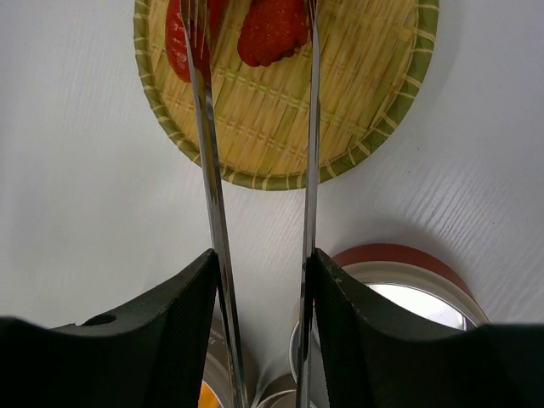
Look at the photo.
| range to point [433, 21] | 16.1 cm |
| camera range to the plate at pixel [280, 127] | 20.8 cm |
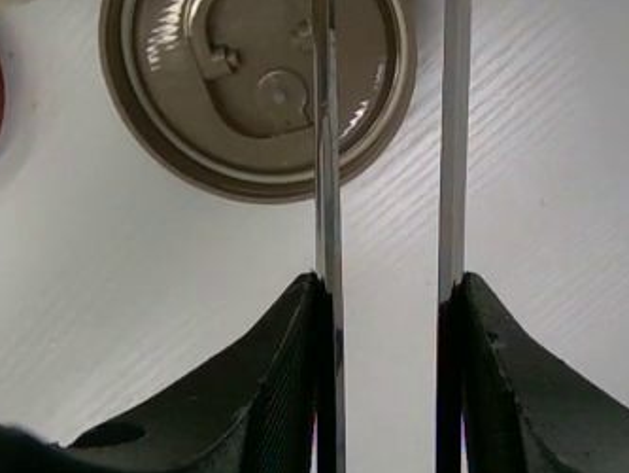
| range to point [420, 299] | 32.9 cm |
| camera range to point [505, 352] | 10.0 cm |
